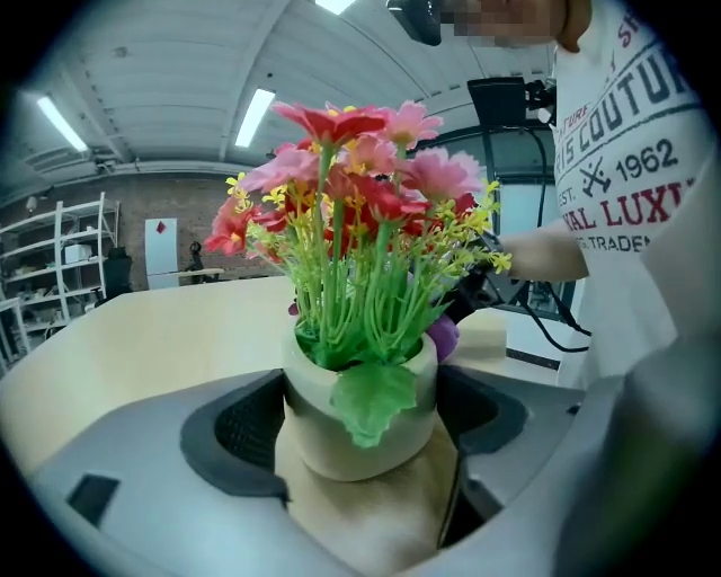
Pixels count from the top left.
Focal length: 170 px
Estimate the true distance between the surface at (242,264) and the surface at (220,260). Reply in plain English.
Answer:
Somewhere around 0.47 metres.
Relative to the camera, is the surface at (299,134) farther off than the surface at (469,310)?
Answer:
yes
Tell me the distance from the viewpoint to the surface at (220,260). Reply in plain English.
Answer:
Depth: 2.85 metres.
